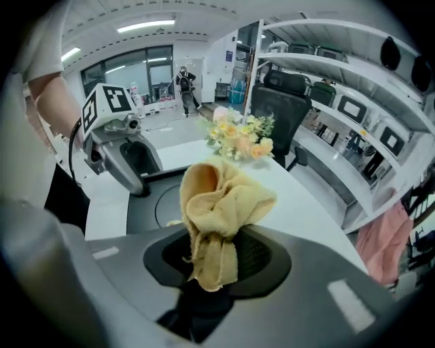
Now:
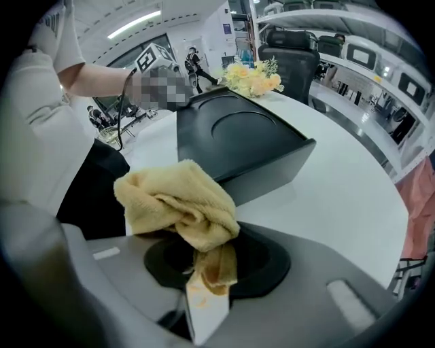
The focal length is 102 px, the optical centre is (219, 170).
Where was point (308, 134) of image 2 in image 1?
[287, 227]
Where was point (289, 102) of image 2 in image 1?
[275, 169]
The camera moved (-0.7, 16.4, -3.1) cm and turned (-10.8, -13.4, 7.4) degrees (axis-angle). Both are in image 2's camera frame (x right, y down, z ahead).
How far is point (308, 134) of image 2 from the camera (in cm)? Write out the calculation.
Same point in image 1: (287, 227)
Lens distortion: too large to triangulate
Estimated depth ~ 19.8 cm
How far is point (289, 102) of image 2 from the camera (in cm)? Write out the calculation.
Same point in image 1: (275, 169)
Lens distortion: too large to triangulate
Estimated depth ~ 28.2 cm
